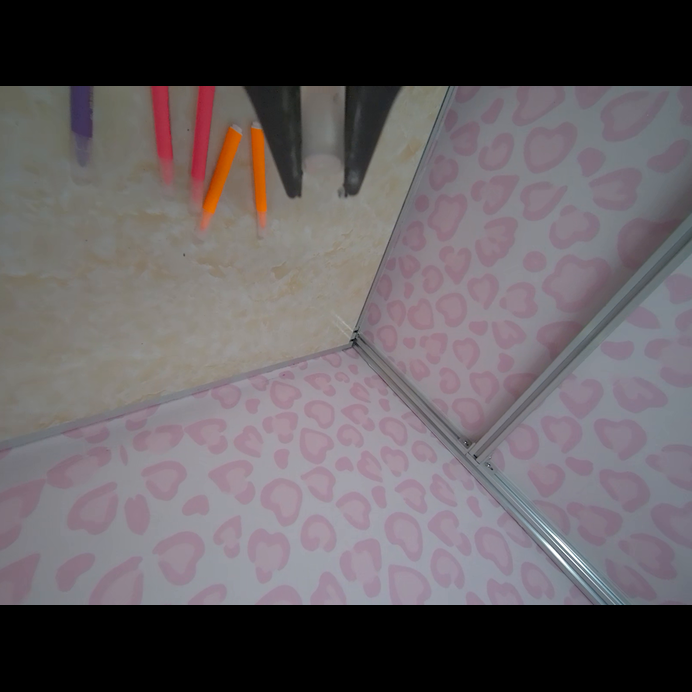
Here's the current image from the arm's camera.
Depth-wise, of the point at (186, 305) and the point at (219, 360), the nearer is the point at (186, 305).
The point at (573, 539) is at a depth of 0.578 m.
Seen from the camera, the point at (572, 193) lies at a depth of 0.495 m.
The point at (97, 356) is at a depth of 0.382 m.
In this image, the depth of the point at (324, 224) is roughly 0.506 m.
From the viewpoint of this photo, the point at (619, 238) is 0.467 m away.
